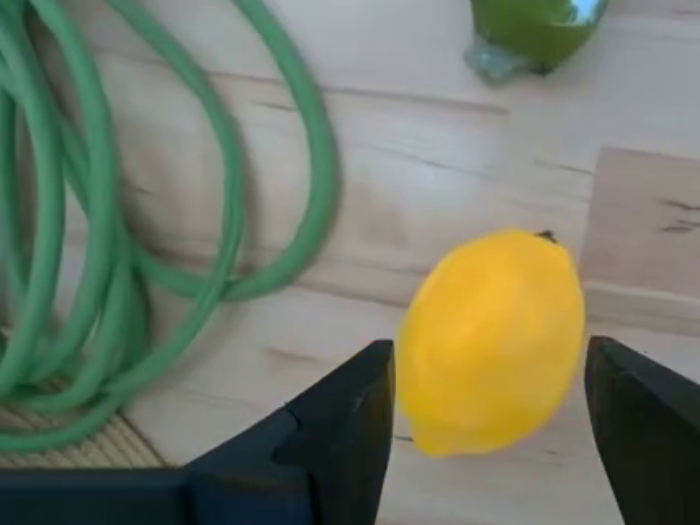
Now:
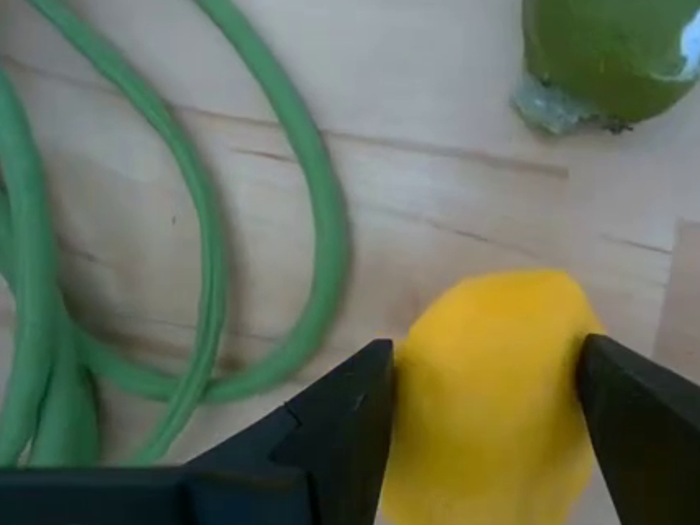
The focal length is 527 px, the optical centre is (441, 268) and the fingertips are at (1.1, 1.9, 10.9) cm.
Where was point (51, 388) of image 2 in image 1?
[114, 281]
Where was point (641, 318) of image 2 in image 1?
[572, 228]
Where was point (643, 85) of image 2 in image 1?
[549, 32]
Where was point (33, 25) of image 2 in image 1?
[108, 17]
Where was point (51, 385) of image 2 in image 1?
[114, 279]
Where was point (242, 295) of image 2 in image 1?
[256, 217]
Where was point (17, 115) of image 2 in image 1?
[95, 82]
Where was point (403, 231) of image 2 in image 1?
[381, 163]
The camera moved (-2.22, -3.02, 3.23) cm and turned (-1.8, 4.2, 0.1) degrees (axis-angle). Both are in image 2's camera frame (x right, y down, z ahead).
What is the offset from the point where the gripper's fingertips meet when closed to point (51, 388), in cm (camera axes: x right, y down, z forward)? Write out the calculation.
Match in image 1: (114, 281)
Lens distortion: small
Without the rotation = (114, 281) rotated by (1.8, -4.2, -0.1) degrees = (58, 265)
Shift in y = 265 - 388 = -123 px
Pixels from centre = 265 - 268 = -3 px
Depth = (focal length * move down - pixels from centre * move ahead) / shift = (527 * (-3.02) - (-3) * 3.23) / (-123) = (-1591.54 - (-9.69)) / (-123) = -1581.85 / (-123) = 12.9 cm
Right of the camera ≈ -9.7 cm
Down from the camera ≈ 3.0 cm
From the fingertips = (right, down, depth) - fingertips = (-9.7, 3.0, 12.9) - (1.1, 1.9, 10.9) = (-10.8, 1.1, 2.0) cm
Is that point where the fingertips would close? no
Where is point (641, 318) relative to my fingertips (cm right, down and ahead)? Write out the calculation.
Match in image 1: (572, 228)
Lens distortion: small
Without the rotation = (572, 228) rotated by (1.8, -4.2, -0.1) degrees = (532, 212)
Shift in x = 532 - 641 = -109 px
Pixels from centre = 532 - 441 = 91 px
Depth = (focal length * move right - pixels from centre * move ahead) / shift = (527 * (-2.22) - 91 * 3.23) / (-109) = (-1169.94 - 293.93) / (-109) = -1463.87 / (-109) = 13.4 cm
Right of the camera = (x - centre x) * depth / focal length = (641 - 441) * 13.4 / 527 = 5.1 cm
Down from the camera = (y - centre y) * depth / focal length = (318 - 268) * 13.4 / 527 = 1.3 cm
From the fingertips = (right, down, depth) - fingertips = (5.1, 1.3, 13.4) - (1.1, 1.9, 10.9) = (4.0, -0.6, 2.5) cm
Is that point where the fingertips would close? no
